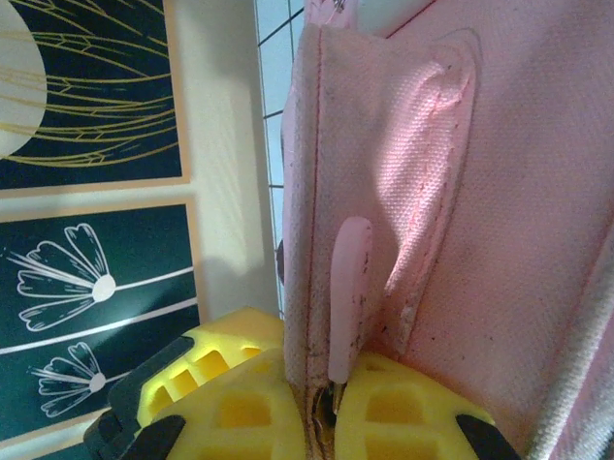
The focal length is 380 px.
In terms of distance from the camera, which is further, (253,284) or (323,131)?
(253,284)

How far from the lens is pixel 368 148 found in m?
0.08

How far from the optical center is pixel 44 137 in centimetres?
51.3

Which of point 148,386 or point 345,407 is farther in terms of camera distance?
point 148,386

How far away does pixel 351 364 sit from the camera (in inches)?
2.98

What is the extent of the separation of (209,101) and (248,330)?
1.792 ft

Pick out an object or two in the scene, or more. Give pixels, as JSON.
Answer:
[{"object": "backpack", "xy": [522, 141]}]

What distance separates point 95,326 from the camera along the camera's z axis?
1.867 ft

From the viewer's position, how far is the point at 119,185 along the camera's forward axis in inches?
22.19

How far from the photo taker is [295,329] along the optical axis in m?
0.07

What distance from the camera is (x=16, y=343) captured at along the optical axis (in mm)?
524

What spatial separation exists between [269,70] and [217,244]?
0.29 m

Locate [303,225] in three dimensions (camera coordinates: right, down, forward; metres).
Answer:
(-0.001, -0.001, 0.072)

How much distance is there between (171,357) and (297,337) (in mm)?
77

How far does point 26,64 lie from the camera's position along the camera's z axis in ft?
1.62

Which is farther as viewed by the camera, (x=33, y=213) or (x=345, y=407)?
(x=33, y=213)

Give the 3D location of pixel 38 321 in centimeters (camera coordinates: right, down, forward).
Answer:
(-37.9, 12.8, 53.3)
